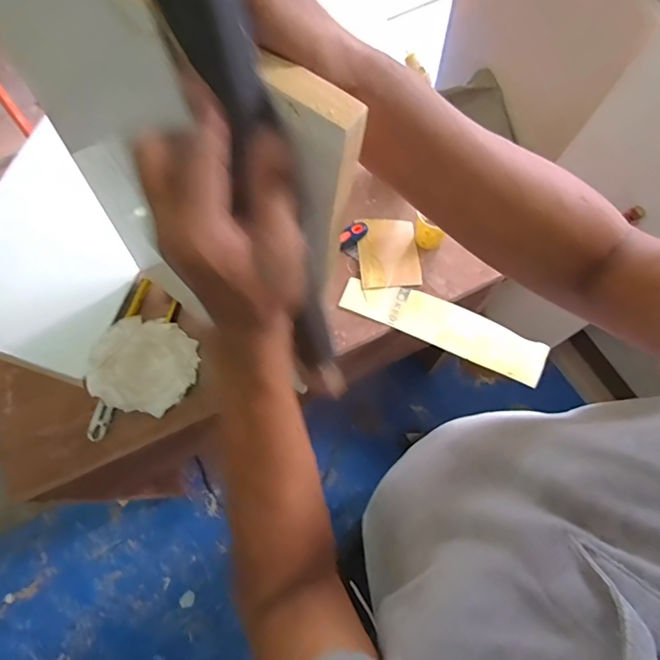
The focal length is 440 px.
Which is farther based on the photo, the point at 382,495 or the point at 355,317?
the point at 355,317

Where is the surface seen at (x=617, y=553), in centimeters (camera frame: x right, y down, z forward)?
(13.0, 10.1, 20.2)

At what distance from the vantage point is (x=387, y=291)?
81.5cm

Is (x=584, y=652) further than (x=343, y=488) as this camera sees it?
No

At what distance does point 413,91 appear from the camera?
10.83 inches

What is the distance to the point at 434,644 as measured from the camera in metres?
0.228

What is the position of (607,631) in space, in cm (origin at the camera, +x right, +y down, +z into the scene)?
(11.0, 12.0, 17.7)

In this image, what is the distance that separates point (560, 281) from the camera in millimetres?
343

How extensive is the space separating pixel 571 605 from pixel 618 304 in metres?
0.216

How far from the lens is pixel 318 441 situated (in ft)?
4.687

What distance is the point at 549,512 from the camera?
0.814 feet

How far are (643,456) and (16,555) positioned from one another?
177.8 centimetres

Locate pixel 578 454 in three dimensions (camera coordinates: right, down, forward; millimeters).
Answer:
(148, 74, 264)

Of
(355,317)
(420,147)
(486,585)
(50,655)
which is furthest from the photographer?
(50,655)

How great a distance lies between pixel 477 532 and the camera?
283 mm

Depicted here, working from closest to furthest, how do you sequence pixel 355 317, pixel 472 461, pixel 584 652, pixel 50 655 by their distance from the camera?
pixel 584 652 → pixel 472 461 → pixel 355 317 → pixel 50 655

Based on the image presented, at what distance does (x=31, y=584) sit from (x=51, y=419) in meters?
0.995

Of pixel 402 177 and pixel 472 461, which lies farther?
pixel 472 461

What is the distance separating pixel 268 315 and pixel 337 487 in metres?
1.238

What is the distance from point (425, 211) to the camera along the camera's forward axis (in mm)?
337

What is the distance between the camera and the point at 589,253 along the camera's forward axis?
320mm

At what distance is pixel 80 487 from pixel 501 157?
4.257ft

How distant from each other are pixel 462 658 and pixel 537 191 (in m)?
0.281
